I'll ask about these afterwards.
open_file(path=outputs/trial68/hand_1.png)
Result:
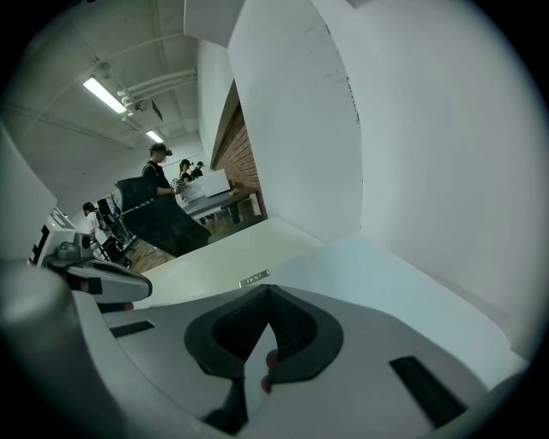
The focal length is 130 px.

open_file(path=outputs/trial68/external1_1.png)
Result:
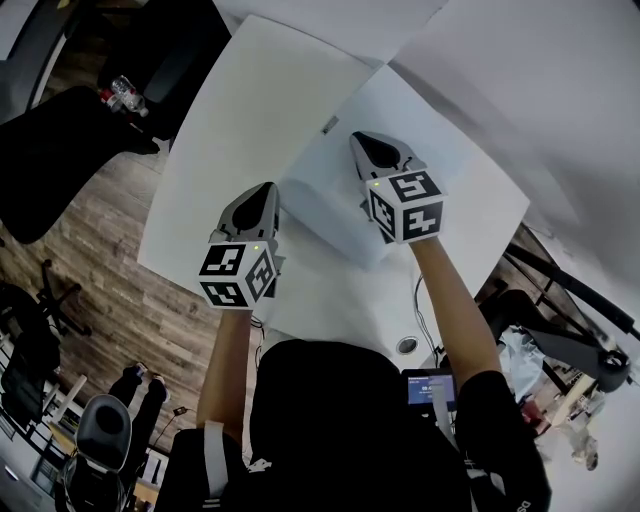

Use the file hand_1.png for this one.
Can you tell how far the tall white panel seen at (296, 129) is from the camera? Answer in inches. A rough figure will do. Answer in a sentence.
It's 9 inches away.

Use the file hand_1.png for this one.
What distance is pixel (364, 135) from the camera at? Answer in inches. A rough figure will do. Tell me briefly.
Estimated at 5 inches.

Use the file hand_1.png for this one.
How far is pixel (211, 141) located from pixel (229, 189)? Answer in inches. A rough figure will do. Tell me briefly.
Somewhere around 39 inches.

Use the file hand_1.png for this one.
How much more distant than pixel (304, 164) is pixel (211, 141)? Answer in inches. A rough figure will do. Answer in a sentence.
Depth difference is 58 inches.

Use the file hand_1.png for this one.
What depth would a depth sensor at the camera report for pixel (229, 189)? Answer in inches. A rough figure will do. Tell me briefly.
57 inches.

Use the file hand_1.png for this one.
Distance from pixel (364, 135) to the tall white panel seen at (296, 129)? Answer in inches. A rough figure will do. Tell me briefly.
roughly 5 inches

